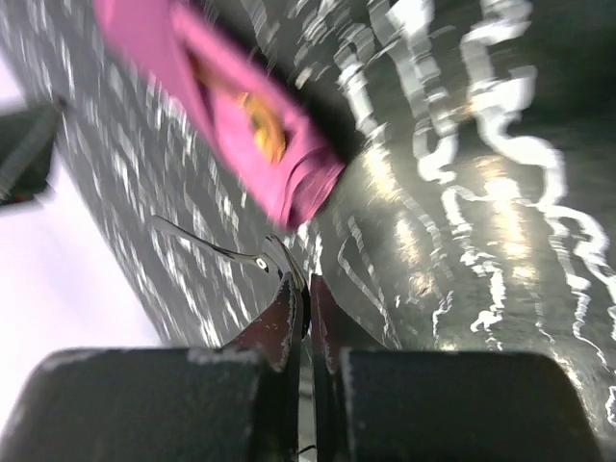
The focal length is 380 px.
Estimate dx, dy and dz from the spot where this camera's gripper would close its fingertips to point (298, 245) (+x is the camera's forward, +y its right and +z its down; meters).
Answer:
(0.171, -0.009, -0.010)

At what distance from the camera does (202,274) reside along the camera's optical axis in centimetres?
47.5

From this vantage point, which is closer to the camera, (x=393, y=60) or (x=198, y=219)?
(x=393, y=60)

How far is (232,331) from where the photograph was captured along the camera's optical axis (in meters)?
0.49

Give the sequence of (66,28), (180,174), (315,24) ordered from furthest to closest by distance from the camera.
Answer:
(66,28) → (180,174) → (315,24)

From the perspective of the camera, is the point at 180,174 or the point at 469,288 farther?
the point at 180,174

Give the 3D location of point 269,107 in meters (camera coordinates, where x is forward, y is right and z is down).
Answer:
(0.245, -0.027, -0.083)

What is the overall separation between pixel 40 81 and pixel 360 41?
571mm

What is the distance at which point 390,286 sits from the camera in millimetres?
271

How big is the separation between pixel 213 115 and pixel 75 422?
287mm

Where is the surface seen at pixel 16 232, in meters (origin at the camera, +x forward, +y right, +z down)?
(0.649, -0.514, -0.005)

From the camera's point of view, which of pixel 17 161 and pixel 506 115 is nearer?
pixel 506 115

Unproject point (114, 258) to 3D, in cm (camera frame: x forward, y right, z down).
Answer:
(70.4, -37.2, 4.4)

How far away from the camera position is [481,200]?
0.20 metres

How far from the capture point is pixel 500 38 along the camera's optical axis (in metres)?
0.16

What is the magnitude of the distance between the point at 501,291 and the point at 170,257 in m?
0.43

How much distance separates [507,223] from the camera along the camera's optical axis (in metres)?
0.20

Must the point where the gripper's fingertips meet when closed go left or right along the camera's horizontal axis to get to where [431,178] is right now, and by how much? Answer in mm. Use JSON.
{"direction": "right", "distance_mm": 70}

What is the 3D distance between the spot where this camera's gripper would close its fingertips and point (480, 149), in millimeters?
114

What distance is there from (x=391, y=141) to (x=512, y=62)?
7.3 cm

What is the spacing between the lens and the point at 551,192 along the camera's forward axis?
176mm

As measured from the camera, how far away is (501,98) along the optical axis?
0.565 ft

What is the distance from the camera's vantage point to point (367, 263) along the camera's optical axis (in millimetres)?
276

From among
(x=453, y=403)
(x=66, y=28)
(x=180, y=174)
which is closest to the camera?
(x=453, y=403)

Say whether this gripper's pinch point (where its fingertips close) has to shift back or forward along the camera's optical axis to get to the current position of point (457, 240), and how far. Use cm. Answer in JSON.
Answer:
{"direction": "forward", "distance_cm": 7.0}

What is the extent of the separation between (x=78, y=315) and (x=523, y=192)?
2.503 feet

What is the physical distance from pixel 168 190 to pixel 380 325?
28.6 centimetres
